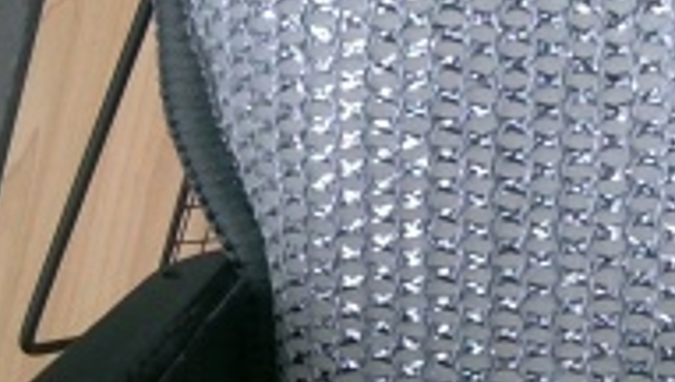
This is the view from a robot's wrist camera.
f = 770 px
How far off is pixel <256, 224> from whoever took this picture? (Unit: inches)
Around 3.3in.
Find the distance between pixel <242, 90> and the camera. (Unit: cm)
That's 8.0cm.
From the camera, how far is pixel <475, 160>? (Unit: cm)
Roughly 7.4cm.
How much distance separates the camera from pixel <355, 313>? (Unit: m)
Around 0.078m.
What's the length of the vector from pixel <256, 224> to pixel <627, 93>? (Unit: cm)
I get 4.0cm.
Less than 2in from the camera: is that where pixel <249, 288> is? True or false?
False.
